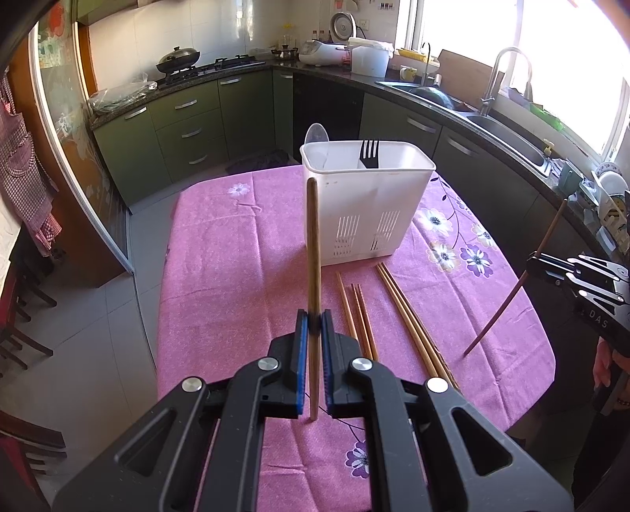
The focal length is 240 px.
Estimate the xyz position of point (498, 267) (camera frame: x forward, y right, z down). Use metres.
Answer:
(0.346, 0.339, 0.017)

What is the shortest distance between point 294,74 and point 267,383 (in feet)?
5.21

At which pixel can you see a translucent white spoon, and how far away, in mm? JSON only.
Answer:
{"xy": [317, 136], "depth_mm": 232}

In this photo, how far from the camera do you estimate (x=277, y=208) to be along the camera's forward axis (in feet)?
1.34

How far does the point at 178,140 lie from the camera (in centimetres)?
131.7

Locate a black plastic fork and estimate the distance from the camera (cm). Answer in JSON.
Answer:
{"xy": [369, 154], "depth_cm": 26.7}

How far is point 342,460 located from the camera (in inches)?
7.35

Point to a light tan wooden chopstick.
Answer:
[312, 244]

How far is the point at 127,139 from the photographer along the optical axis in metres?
1.06

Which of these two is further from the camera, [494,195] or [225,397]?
[494,195]

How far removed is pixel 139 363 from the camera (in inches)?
33.22

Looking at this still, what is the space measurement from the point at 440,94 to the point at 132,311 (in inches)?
72.62

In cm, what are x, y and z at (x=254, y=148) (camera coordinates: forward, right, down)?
(175.1, -46.2, -86.9)

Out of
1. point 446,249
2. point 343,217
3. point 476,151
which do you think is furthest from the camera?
point 476,151

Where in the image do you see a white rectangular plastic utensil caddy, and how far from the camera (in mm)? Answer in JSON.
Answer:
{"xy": [365, 205], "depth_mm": 254}

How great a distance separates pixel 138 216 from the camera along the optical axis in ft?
4.71

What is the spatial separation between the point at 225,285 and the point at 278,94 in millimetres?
1618

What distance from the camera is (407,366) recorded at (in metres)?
0.25

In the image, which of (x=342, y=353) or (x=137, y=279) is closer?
(x=342, y=353)

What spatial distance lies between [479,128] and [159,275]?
5.328 ft

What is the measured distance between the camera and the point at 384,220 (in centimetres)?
28.1
